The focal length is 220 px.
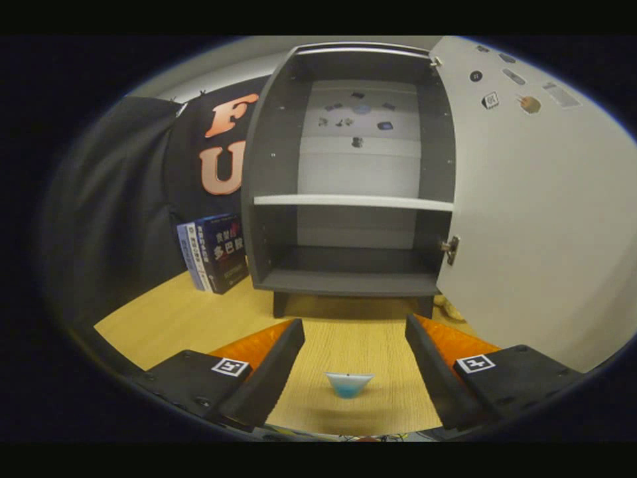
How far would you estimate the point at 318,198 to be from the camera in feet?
1.018

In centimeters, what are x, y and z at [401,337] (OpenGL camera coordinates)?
(13.2, -18.8, -30.6)

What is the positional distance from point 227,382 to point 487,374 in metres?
0.102

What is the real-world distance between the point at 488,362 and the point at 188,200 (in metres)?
1.195

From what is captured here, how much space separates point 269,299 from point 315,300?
9.6 centimetres

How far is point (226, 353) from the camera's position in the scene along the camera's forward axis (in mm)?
93

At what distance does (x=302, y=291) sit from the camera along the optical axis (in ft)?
1.073

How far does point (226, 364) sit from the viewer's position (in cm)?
7.5

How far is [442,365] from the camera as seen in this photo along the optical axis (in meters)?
0.069

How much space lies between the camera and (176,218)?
970mm

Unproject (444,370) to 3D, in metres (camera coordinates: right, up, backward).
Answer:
(0.051, -0.065, -0.064)

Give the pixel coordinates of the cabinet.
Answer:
(271, 200)

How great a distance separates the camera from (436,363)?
0.072 m

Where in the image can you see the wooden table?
(156, 318)

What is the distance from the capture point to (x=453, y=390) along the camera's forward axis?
50 millimetres
